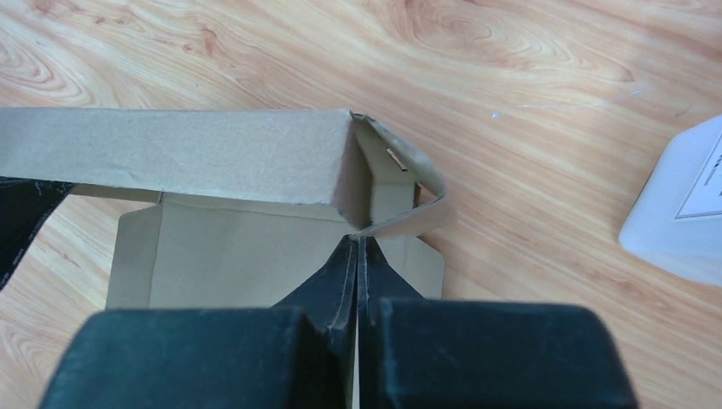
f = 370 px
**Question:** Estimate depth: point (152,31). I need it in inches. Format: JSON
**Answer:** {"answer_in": 11.9}

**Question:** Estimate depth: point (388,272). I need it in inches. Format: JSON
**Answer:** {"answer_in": 4.1}

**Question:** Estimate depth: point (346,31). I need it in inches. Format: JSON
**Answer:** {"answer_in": 10.3}

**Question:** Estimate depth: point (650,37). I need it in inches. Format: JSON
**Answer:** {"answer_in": 8.5}

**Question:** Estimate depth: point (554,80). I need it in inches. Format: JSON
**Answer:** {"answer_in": 8.9}

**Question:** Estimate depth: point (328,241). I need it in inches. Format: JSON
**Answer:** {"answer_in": 9.8}

